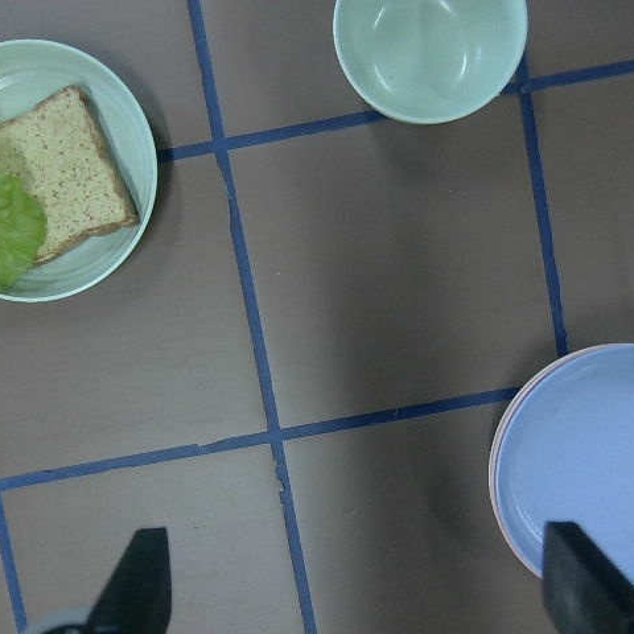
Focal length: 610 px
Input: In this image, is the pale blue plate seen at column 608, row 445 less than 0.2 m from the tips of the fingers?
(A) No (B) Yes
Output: A
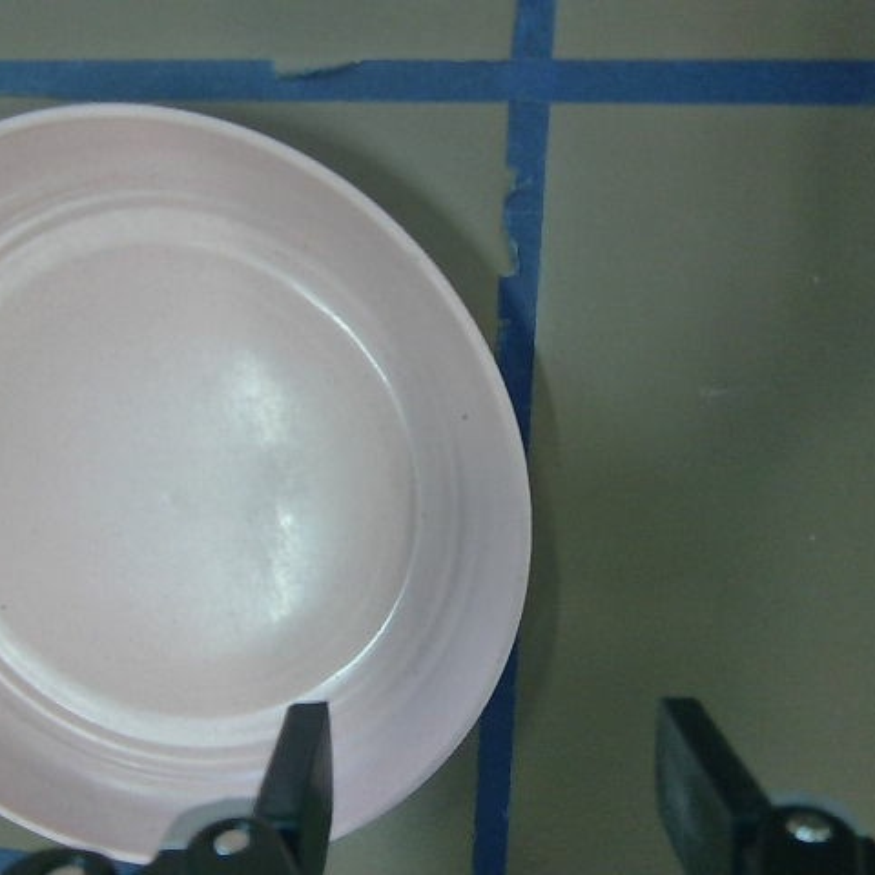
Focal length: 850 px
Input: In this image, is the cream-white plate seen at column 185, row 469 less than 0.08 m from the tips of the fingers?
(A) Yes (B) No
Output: B
